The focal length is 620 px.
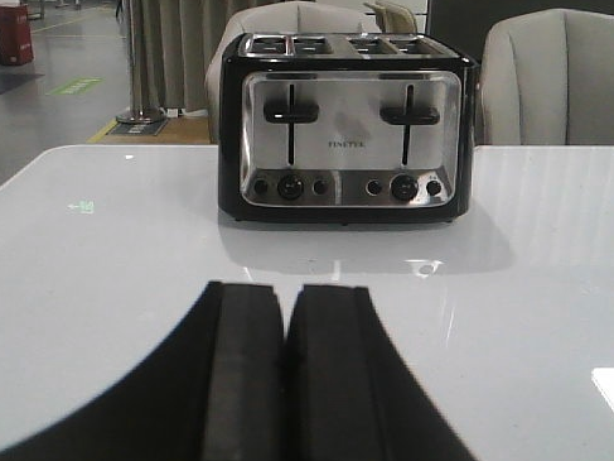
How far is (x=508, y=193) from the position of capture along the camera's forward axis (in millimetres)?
757

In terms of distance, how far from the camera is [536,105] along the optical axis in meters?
1.364

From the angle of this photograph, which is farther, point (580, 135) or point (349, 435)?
point (580, 135)

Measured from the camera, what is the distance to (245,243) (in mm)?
617

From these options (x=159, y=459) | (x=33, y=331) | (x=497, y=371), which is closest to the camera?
(x=159, y=459)

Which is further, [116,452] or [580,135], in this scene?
[580,135]

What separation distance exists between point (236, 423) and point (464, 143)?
1.894 feet

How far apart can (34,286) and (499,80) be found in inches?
41.79

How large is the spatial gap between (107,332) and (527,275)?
0.361m

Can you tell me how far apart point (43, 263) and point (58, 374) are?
177mm

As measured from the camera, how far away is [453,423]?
15.35 inches

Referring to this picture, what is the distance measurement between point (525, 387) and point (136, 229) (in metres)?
0.404

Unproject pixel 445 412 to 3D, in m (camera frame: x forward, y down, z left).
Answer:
(0.399, 0.113, -0.086)

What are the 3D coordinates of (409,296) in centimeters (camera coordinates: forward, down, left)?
(52.7, 5.5, -8.6)

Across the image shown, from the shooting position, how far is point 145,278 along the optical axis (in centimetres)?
54.6

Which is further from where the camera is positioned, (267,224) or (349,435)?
(267,224)

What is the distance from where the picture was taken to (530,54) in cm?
134.7

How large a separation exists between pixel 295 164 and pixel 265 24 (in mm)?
962

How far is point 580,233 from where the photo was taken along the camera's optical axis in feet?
2.145

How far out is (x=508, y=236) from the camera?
64.1 cm

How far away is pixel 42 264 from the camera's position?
56.7cm

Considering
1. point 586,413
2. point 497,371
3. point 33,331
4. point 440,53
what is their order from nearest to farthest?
point 586,413 < point 497,371 < point 33,331 < point 440,53

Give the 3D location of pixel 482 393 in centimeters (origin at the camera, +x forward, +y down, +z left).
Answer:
(41.5, 10.5, -11.3)
